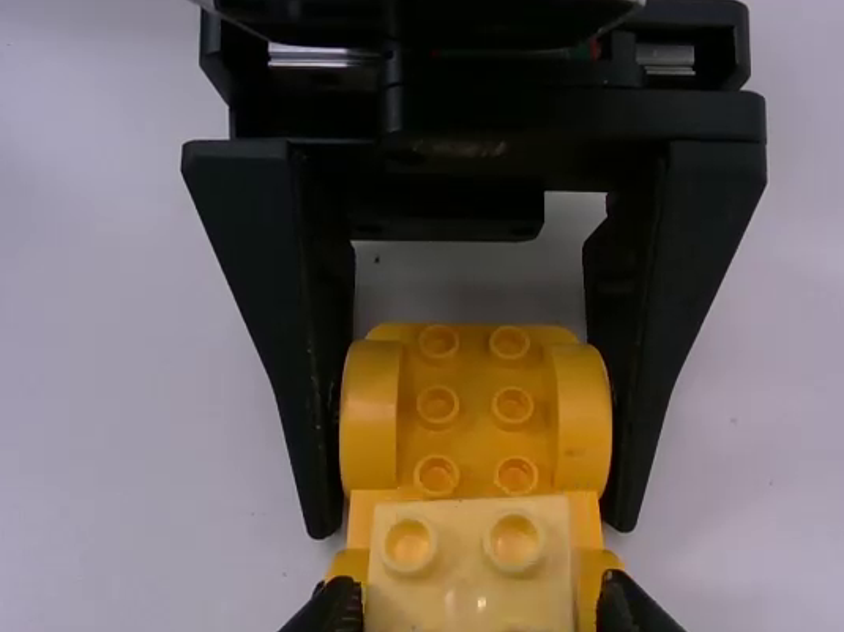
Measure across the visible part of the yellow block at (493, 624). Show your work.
Physical size ≈ 3.0 cm
Edge pixels: (365, 624), (575, 624)
Size in pixels = 575 − 365 = 210 px
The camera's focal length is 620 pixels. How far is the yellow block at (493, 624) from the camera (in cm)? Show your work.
Depth = focal length × physical size / size in pixels = 620 × 3.0 / 210 = 8.9 cm
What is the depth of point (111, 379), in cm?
16.0
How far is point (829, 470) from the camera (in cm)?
15.5
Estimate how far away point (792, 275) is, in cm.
18.6
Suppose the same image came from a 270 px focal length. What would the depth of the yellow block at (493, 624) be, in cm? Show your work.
Depth = focal length × physical size / size in pixels = 270 × 3.0 / 210 = 3.9 cm
